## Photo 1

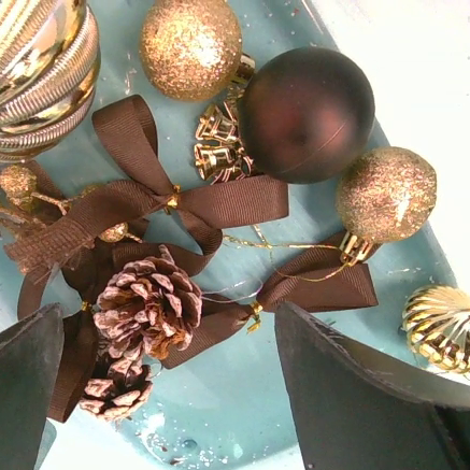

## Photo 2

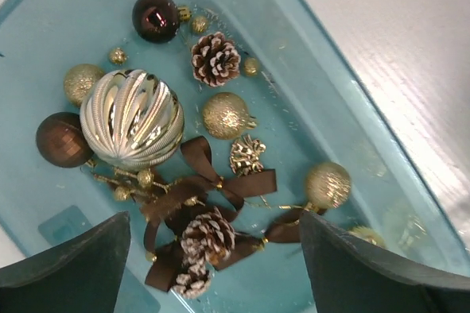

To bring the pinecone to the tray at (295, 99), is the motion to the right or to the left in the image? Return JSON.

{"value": "right"}

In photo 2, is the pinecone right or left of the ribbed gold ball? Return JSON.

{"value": "right"}

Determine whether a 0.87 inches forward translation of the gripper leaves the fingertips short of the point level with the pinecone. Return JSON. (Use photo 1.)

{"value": false}

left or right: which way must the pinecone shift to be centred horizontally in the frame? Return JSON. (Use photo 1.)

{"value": "right"}

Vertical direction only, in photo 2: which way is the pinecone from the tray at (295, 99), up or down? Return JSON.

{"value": "down"}

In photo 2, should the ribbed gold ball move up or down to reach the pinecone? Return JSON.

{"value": "down"}

